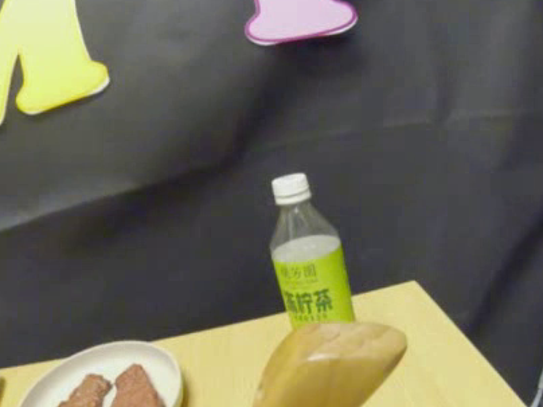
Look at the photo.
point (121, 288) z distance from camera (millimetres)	631
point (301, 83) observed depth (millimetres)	612
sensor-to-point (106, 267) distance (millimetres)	622
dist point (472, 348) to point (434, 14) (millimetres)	562
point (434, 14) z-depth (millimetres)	597
